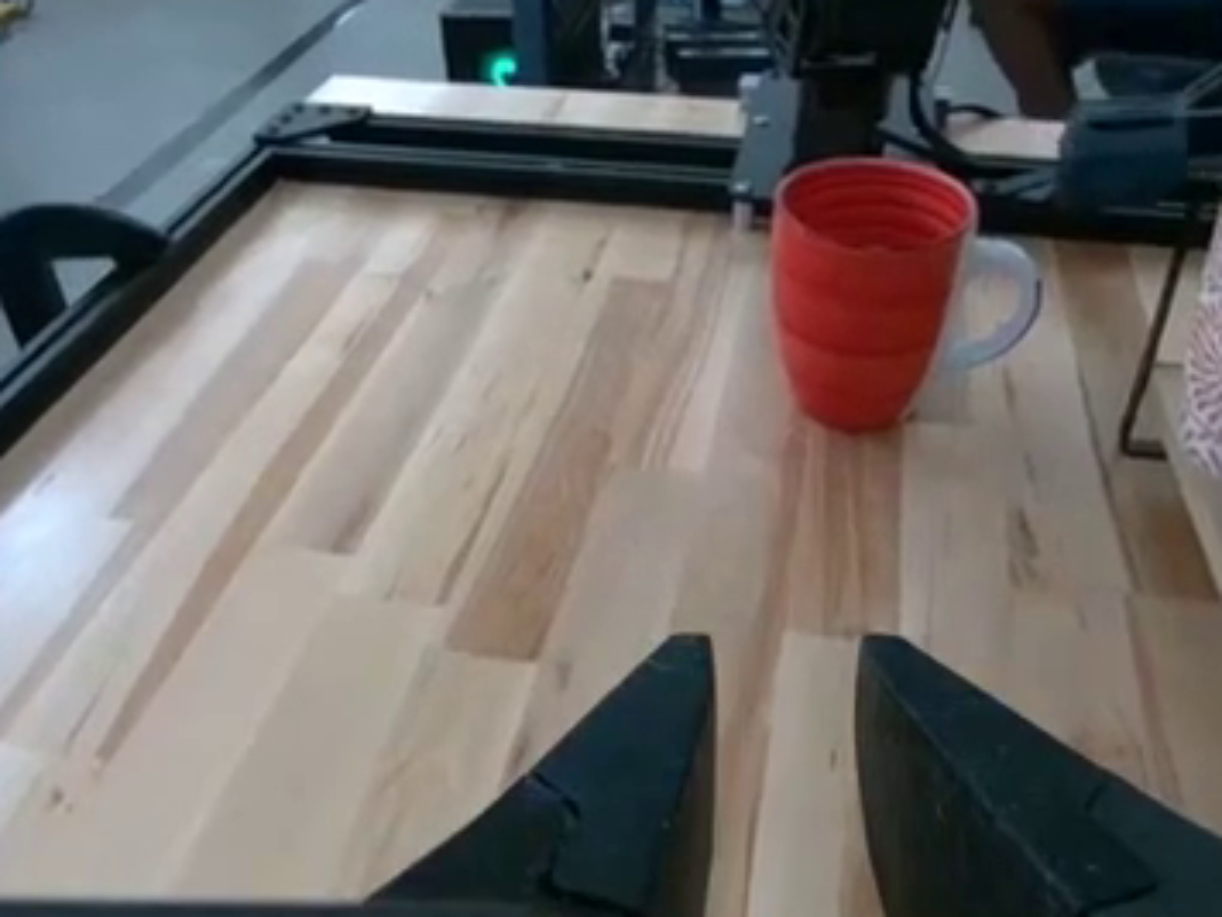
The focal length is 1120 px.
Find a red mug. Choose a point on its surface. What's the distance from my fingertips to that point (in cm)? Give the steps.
Where the fingertips would meet: at (800, 688), depth ≈ 11.0 cm
Red mug: at (870, 211), depth ≈ 49.8 cm
Forward = object depth - fingertip depth = 49.8 - 11.0 = 38.8 cm
Right of the fingertips ≈ 6.7 cm
Down from the fingertips ≈ -14.5 cm
Total distance = √(forward² + right² + down²) = √(38.8² + 6.7² + (-14.5)²) = 42.0 cm
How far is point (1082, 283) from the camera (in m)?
0.637
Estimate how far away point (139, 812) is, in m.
0.364
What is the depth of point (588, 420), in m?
0.534
